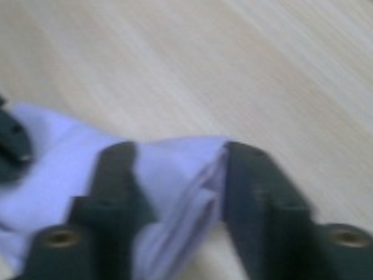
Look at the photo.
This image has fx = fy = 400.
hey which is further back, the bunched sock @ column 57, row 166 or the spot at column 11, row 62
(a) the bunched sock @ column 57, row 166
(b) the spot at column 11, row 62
b
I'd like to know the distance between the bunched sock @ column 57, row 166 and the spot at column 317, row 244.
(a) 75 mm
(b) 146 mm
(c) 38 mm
a
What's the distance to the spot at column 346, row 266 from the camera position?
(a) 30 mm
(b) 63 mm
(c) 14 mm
b
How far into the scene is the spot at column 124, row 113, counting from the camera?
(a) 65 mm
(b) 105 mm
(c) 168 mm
c
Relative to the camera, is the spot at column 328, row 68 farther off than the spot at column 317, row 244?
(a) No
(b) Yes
b
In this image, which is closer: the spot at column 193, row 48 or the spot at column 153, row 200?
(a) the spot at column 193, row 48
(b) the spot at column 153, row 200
b
